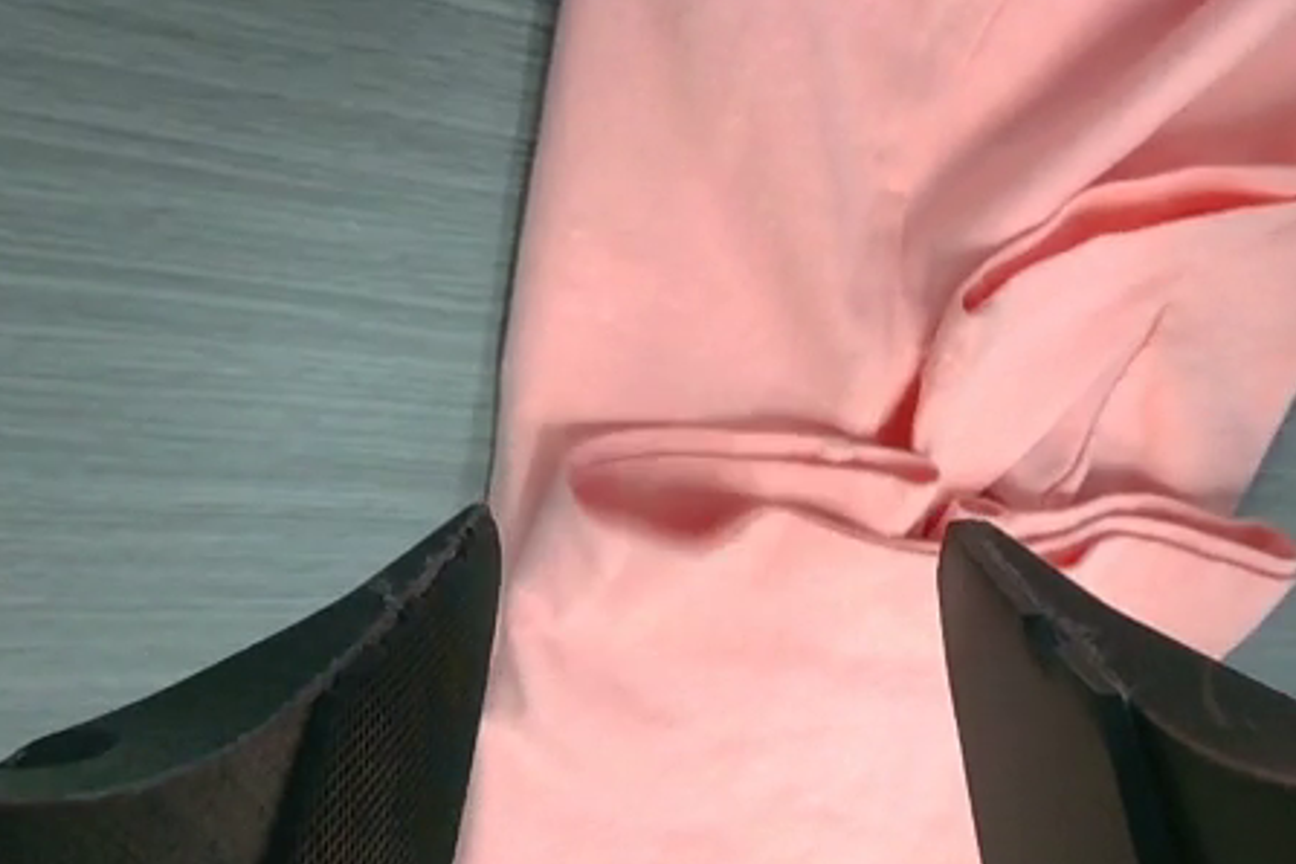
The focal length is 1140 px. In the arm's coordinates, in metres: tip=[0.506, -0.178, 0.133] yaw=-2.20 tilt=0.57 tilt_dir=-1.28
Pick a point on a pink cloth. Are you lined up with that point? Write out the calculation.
Pink cloth: at (1024, 21)
Going straight down, the gripper lands at: (548, 271)
Offset right in the picture ≈ 0.105 m
Offset up in the picture ≈ 0.047 m
Picture right, in the arm's axes = (cos(yaw), sin(yaw)) = (cos(-2.20), sin(-2.20)) = (-0.589, -0.808)
Picture up, in the arm's axes = (-sin(yaw), cos(yaw)) = (0.808, -0.589)
Move = offset right × picture right + offset up × picture up = 0.105 × (-0.589, -0.808) + 0.047 × (0.808, -0.589) = (-0.024, -0.113) m
Target = tip + move = (0.506, -0.178) + (-0.024, -0.113) = (0.482, -0.291) m
Distance to move = √((-0.024)² + (-0.113)²) = 0.116 m
Lined up (within 0.02 m)? 0.116 ≥ 0.02, so no
